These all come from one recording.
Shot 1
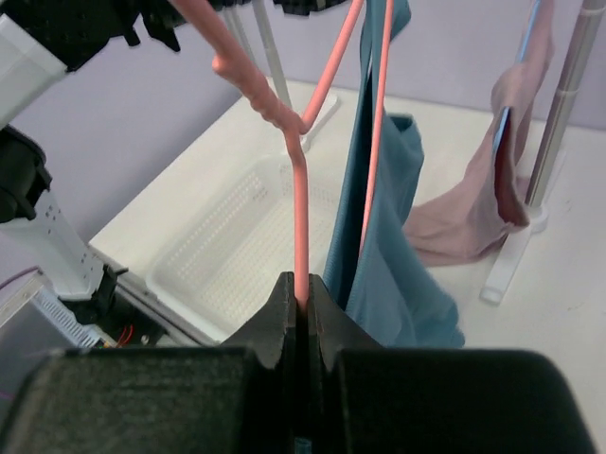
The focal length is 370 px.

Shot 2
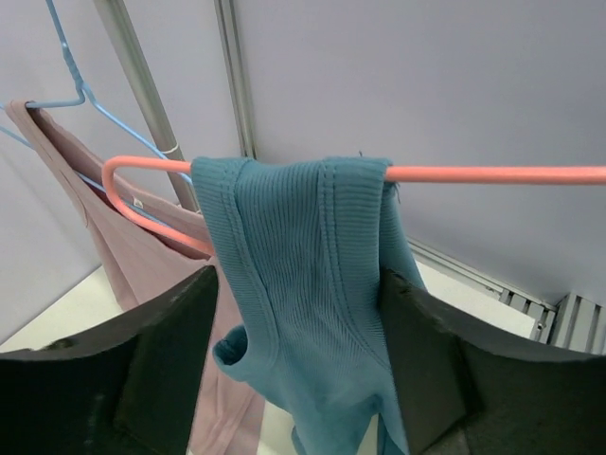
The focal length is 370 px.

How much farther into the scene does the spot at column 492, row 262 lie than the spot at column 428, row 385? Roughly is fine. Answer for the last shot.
I'd say 60 centimeters.
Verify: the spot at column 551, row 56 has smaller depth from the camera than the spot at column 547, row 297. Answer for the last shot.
Yes
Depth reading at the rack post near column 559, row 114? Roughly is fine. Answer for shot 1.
Depth: 46 centimeters.
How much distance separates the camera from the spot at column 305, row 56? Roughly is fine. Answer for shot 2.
The spot at column 305, row 56 sits about 65 centimeters away.
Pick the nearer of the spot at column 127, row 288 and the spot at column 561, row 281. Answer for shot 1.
It's the spot at column 561, row 281.
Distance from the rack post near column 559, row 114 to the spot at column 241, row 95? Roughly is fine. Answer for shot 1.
It comes to 93 centimeters.
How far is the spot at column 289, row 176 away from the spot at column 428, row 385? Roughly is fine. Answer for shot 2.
~7 centimeters
